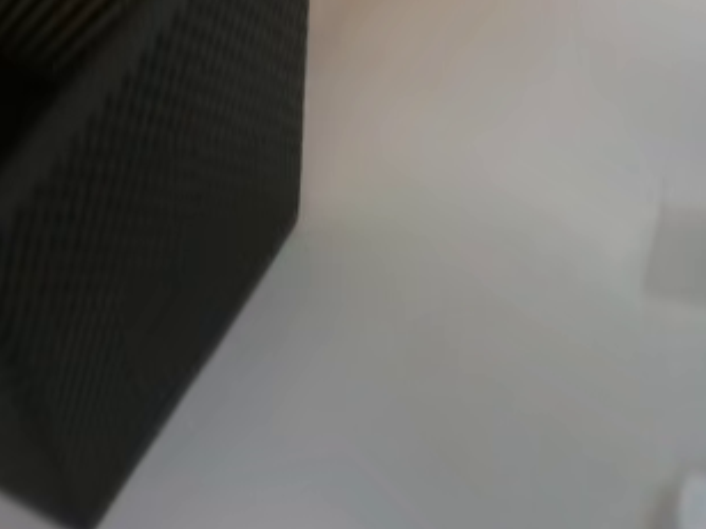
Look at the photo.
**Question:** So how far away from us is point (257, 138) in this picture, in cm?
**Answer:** ~20.5 cm

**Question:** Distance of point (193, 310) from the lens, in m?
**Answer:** ~0.218 m

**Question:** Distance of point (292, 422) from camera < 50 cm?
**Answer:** Yep

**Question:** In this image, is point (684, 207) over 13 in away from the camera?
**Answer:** Nope

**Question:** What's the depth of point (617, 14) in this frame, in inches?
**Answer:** ~11.1 in

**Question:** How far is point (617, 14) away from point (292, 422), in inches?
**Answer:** ~4.3 in

